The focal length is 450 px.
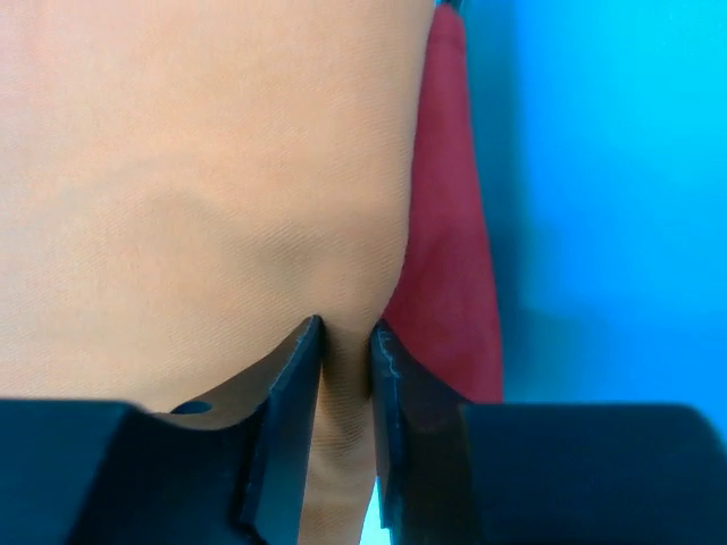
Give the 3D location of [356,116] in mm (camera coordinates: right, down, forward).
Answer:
(-3, -55, 151)

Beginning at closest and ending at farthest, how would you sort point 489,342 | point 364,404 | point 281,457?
point 281,457, point 364,404, point 489,342

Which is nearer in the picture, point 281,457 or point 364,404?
point 281,457

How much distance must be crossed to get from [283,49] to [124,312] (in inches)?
4.46

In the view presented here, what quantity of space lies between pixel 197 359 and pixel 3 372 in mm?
88

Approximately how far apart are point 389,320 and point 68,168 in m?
0.14

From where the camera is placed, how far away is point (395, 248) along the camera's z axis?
15.2 cm

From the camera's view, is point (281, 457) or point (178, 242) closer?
point (281, 457)

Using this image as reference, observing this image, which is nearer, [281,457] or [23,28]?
[281,457]

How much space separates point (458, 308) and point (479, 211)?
0.132ft

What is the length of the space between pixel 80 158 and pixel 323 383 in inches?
5.33

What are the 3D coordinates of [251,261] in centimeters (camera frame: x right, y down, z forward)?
(-3.9, -0.6, 15.5)

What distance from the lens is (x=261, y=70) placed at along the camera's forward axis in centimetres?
16.2

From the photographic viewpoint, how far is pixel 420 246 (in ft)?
0.58

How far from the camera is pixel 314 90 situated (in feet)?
0.51

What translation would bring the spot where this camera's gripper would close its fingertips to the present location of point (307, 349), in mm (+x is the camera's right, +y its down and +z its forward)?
(-9, 2, -32)

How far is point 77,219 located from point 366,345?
124mm

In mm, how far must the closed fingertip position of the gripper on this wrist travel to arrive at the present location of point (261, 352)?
31

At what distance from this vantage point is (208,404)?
0.08m

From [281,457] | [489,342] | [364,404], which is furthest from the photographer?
[489,342]

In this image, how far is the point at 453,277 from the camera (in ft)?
0.58

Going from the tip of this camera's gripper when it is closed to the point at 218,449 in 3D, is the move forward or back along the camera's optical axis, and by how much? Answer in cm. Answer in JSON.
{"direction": "back", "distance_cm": 10.4}

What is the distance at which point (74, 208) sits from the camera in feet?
0.57

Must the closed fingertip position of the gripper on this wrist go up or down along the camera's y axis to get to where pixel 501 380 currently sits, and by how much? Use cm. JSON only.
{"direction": "down", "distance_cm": 2.6}

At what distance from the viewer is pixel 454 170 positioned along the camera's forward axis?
17.8 centimetres

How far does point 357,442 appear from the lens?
6.05 inches

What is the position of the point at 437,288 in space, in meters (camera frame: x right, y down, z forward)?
(0.029, 0.004, 0.177)
